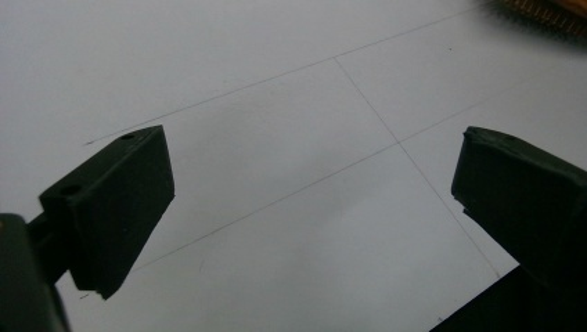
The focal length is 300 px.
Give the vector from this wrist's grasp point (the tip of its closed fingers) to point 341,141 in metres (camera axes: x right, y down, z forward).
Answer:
(0.030, -0.013, 0.112)

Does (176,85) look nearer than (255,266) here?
No

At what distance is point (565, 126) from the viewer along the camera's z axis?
0.245 m

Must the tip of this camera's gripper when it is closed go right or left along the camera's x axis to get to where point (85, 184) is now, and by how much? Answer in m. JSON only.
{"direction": "left", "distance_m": 0.047}

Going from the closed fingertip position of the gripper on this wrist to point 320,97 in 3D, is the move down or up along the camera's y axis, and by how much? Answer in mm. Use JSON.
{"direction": "up", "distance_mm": 49}

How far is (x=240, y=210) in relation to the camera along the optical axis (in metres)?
0.190

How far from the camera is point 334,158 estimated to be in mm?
213

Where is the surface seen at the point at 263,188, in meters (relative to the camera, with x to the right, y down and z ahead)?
(-0.020, 0.015, 0.198)

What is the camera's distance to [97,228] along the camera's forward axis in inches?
2.41

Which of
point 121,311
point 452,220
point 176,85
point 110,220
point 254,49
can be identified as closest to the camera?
point 110,220

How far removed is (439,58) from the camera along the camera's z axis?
0.874 feet

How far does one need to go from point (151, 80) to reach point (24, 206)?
0.115m

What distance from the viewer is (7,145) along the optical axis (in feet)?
0.634

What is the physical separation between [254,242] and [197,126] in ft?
0.303

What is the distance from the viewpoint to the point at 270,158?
208mm

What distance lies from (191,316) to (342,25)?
0.259 m

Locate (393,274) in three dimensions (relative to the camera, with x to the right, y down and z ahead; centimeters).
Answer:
(6.1, 6.6, 18.2)

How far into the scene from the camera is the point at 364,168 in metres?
0.212

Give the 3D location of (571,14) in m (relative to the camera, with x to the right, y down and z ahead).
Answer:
(0.252, -0.138, 0.272)

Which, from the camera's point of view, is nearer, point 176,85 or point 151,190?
point 151,190

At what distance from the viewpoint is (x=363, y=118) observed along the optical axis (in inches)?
9.08

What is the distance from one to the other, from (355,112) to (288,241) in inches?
4.40

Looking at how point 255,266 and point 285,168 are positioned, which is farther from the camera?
point 285,168

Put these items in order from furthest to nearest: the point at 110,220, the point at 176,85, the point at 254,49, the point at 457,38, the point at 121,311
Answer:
the point at 457,38, the point at 254,49, the point at 176,85, the point at 121,311, the point at 110,220

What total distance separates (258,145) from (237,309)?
4.11 inches

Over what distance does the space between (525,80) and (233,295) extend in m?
0.297

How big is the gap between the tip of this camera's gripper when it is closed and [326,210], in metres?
0.095
